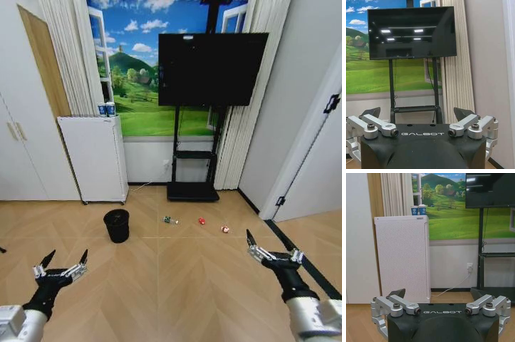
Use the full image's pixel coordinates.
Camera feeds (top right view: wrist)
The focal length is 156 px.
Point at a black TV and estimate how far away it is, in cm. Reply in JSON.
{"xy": [411, 32], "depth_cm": 170.8}
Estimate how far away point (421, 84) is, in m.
1.96
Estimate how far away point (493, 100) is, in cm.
153.1
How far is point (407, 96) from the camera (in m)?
1.94
